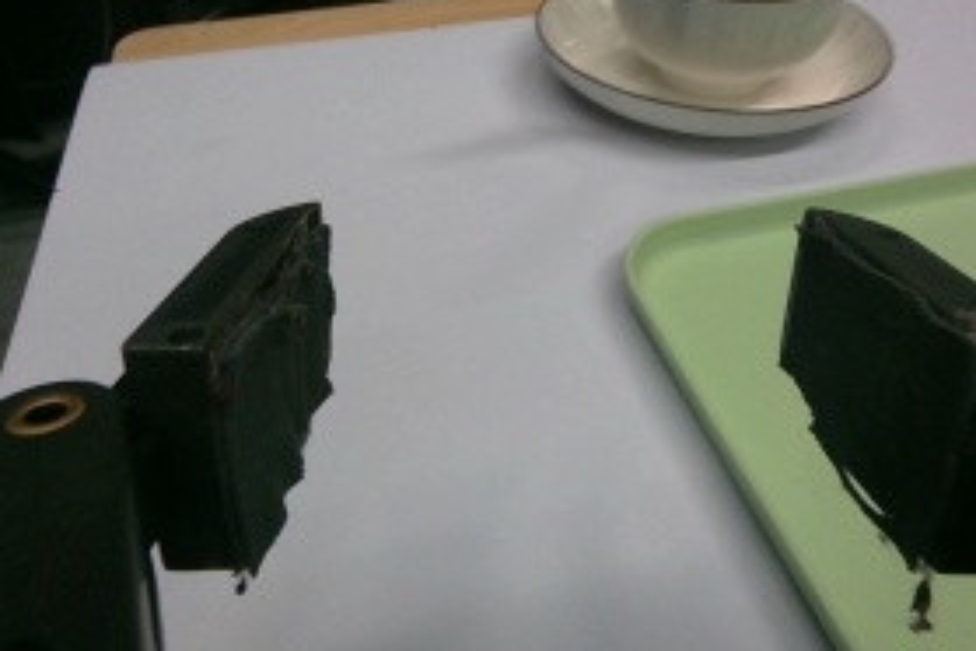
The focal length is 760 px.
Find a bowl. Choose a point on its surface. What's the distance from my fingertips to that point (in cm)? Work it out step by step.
Where the fingertips would meet: pixel (558, 278), depth ≈ 11.2 cm
Bowl: pixel (722, 33), depth ≈ 33.6 cm
Ahead = object depth - fingertip depth = 33.6 - 11.2 = 22.4 cm
Right of the fingertips ≈ 9.4 cm
Down from the fingertips ≈ -9.6 cm
Total distance = √(ahead² + right² + down²) = √(22.4² + 9.4² + (-9.6)²) = 26.1 cm
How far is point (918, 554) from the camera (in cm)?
7.7
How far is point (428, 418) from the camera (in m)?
0.241
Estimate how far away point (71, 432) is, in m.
0.065
